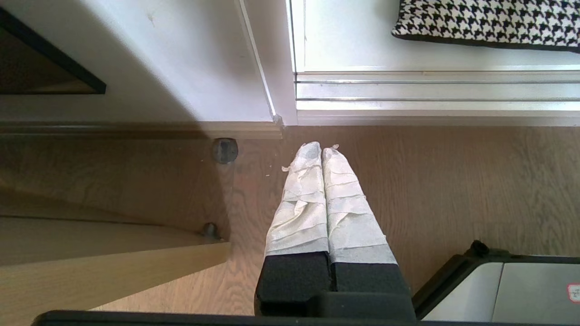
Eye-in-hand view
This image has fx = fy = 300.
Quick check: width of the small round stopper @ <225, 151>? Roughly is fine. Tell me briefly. A gripper closing on the small round stopper @ <225, 151> needs an opening of about 6 cm.
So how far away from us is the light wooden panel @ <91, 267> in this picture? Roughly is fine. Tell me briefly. The distance between the lens and the light wooden panel @ <91, 267> is 22 cm.
